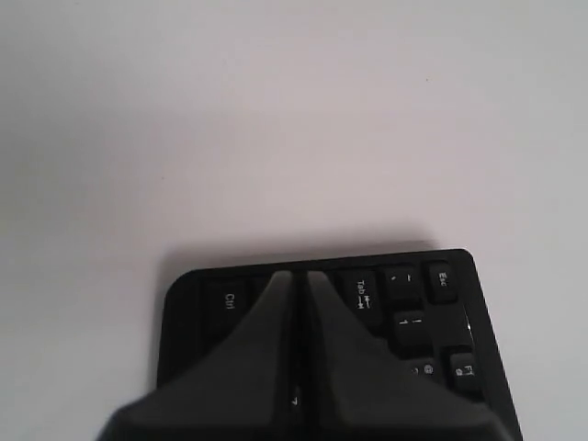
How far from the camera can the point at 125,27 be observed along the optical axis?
0.256m

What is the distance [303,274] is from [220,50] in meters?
0.142

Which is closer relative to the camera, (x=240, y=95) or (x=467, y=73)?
(x=240, y=95)

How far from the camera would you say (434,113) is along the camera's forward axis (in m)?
0.267

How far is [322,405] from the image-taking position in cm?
6.1

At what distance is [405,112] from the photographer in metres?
0.264

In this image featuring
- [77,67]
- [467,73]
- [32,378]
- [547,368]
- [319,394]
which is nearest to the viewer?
[319,394]

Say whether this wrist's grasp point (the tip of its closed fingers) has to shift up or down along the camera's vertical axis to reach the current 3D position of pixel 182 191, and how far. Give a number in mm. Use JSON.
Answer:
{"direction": "up", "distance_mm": 39}

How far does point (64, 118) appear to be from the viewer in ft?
0.745

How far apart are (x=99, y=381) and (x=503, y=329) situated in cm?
18.3

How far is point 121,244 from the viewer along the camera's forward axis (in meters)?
0.207

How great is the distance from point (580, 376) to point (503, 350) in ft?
0.129

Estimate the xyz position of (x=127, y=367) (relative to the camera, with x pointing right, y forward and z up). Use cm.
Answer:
(-6.8, 18.7, -6.8)

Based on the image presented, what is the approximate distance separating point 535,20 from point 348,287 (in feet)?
0.807

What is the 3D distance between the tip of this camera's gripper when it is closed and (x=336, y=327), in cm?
3.6

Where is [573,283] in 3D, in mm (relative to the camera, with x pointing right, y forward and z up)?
(145, 236, -42)

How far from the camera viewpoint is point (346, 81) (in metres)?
0.266

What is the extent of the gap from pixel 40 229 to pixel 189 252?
66 millimetres

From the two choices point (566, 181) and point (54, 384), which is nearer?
point (54, 384)

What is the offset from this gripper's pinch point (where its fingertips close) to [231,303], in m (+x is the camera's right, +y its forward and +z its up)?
(-0.027, 0.066, -0.008)

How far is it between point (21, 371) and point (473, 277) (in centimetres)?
19.4

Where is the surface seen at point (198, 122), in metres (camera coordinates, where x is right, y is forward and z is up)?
(-0.050, 0.239, 0.042)

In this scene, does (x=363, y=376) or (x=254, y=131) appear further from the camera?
(x=254, y=131)

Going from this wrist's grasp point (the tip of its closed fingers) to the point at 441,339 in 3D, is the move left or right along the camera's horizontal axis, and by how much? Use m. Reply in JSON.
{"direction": "right", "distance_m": 0.061}

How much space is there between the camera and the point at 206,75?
25.1 cm

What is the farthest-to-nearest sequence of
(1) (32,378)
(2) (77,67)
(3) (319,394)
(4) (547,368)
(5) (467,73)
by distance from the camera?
(5) (467,73) > (2) (77,67) > (4) (547,368) > (1) (32,378) > (3) (319,394)

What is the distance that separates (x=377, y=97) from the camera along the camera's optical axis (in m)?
0.265
